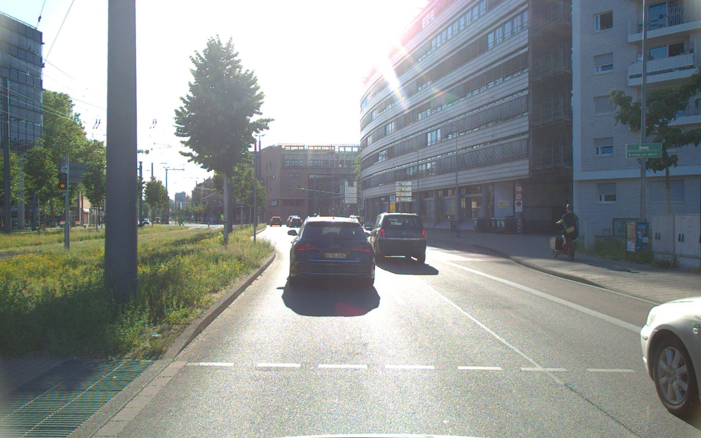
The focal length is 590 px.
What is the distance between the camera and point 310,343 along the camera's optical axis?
23.9 ft

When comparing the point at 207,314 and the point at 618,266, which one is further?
the point at 618,266

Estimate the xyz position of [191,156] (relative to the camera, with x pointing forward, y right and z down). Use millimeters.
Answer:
(18002, -5029, -1733)

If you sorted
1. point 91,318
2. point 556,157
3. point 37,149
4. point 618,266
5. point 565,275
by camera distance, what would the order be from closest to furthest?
1. point 91,318
2. point 565,275
3. point 618,266
4. point 37,149
5. point 556,157

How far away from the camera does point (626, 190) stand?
40220 millimetres

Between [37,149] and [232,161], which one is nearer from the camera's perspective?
[232,161]

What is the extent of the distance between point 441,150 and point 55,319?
58.0 meters

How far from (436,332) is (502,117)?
44.7 m

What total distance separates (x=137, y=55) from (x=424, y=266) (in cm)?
1234

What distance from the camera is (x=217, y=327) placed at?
8248 mm

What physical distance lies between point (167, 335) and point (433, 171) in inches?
2347

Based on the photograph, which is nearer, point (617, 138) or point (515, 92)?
point (617, 138)

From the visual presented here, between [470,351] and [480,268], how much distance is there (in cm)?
1227

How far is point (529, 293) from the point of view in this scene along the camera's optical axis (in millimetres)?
12497

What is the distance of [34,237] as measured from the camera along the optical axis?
117 ft

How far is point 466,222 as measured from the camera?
59135 millimetres

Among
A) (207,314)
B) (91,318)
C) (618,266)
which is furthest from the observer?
(618,266)

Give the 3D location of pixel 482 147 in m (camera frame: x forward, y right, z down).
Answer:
(53.60, 11.52, -5.89)

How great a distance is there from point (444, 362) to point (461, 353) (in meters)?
0.64

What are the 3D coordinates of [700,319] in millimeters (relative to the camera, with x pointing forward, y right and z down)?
(4675, 2727, 791)

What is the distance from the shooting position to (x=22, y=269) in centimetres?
1513

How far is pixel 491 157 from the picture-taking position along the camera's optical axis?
52266mm

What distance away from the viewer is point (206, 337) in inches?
301
